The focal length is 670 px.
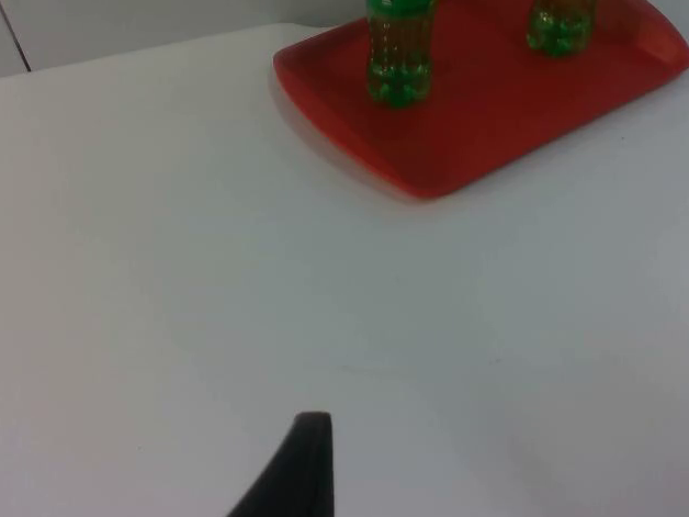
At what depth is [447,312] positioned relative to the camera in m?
0.49

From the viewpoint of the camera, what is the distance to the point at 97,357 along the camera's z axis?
47.0cm

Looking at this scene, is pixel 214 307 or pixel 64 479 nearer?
pixel 64 479

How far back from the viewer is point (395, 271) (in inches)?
20.28

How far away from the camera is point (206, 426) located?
17.06 inches

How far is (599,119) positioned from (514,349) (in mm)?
280

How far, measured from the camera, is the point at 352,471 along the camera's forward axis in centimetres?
41.1

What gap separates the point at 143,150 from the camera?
615 mm

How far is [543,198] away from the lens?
22.20 inches

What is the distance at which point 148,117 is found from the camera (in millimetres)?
646

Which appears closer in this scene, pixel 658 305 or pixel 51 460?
pixel 51 460

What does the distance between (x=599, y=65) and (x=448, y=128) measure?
18.6 cm

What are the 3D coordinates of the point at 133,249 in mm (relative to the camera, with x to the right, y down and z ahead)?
(-167, -7, 536)

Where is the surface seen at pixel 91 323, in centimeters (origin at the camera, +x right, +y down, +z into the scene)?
(-18.2, 4.7, 49.0)

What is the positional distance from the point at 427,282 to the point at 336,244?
80 mm

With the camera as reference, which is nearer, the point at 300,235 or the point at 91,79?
the point at 300,235

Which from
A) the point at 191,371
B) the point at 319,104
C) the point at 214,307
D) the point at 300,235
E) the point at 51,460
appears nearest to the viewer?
the point at 51,460

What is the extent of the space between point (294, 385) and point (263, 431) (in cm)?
3.8

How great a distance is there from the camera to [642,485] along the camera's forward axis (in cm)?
40.2

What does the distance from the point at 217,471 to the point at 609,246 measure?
33.7 cm

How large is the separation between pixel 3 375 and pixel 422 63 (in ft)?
1.40

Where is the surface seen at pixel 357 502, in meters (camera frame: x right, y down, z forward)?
(0.008, 0.145, 0.399)

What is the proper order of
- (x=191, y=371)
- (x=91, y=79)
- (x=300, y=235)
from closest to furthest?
1. (x=191, y=371)
2. (x=300, y=235)
3. (x=91, y=79)
